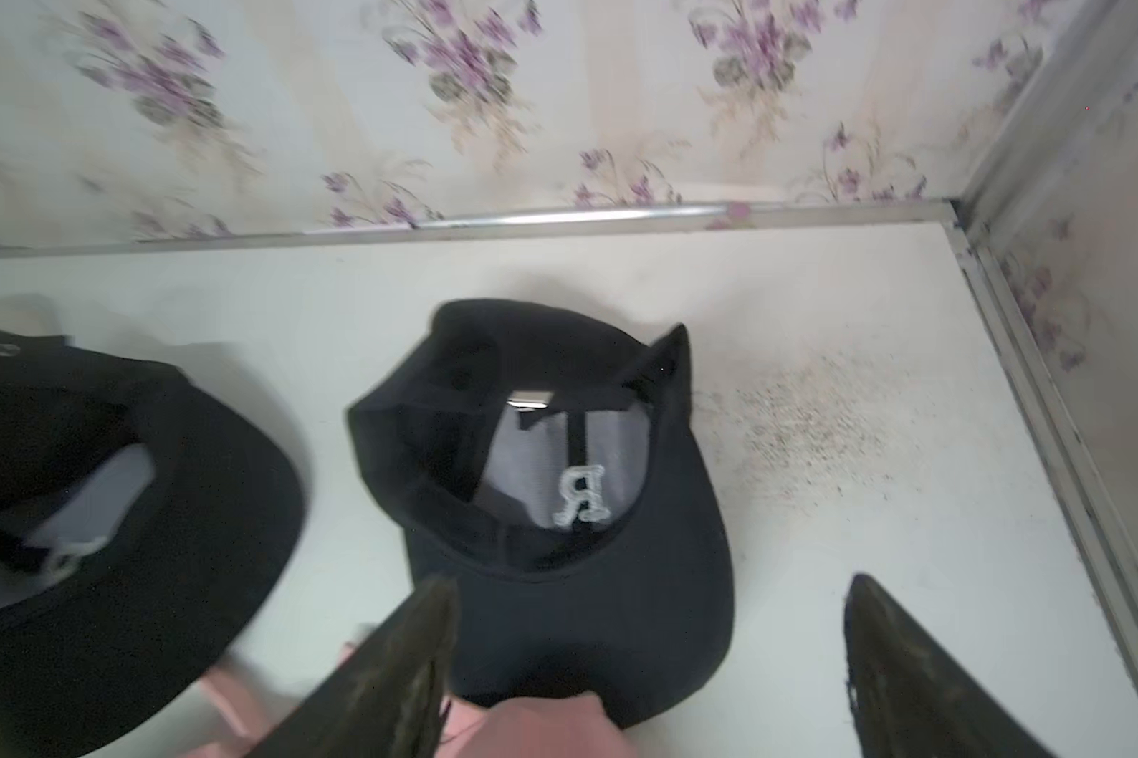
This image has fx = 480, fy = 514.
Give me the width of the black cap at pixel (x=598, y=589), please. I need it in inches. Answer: 6.8 inches
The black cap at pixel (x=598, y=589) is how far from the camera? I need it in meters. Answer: 0.256 meters
